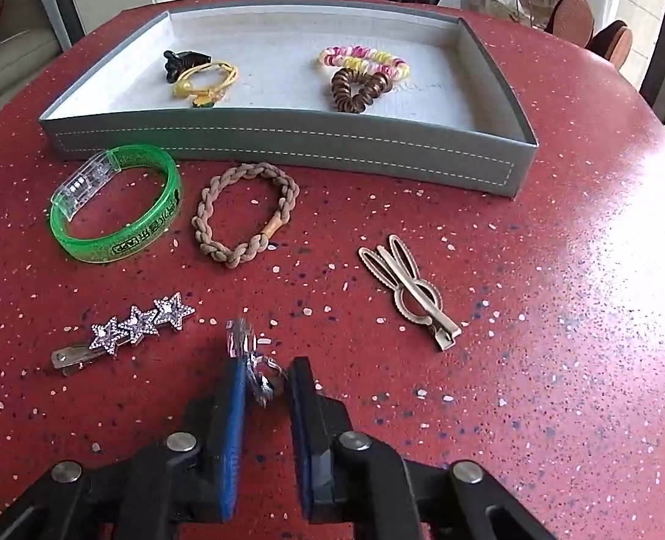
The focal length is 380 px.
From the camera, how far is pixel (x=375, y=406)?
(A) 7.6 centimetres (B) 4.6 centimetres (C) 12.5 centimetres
C
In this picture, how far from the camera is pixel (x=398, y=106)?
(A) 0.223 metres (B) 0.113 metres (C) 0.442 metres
A
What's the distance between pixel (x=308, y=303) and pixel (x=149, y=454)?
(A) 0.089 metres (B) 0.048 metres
A
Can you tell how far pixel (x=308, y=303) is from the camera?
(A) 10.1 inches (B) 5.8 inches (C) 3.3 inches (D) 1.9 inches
B
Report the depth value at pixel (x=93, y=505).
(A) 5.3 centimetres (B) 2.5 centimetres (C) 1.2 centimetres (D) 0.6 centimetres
A
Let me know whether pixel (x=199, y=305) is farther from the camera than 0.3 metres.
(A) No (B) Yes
A
